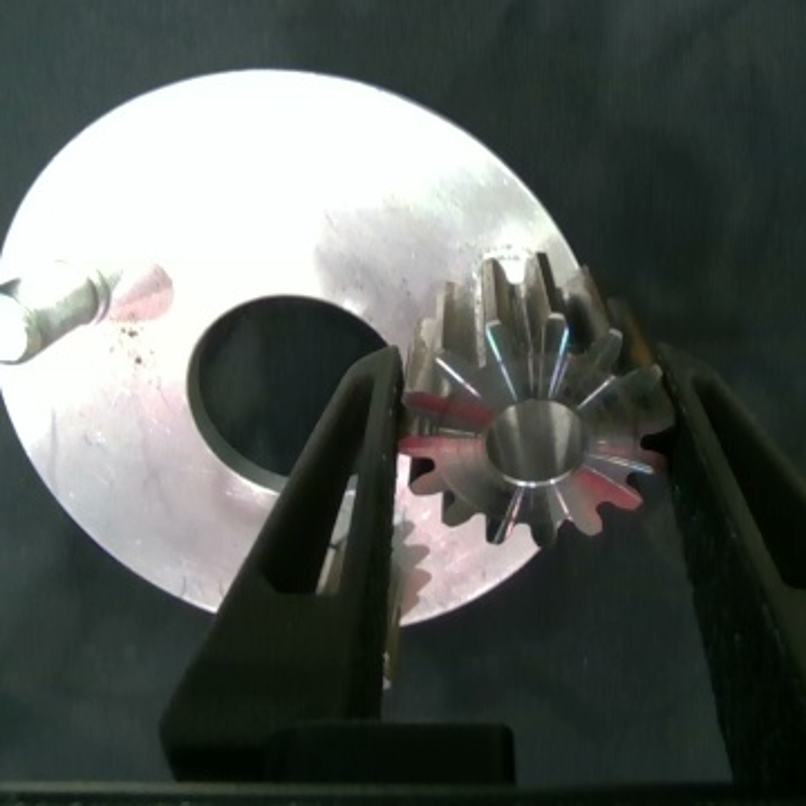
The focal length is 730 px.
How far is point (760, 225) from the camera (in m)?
0.15
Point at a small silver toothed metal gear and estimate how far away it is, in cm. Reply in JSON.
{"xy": [529, 422], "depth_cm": 10.5}
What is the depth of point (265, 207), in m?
0.14
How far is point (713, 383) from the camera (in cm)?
10.5
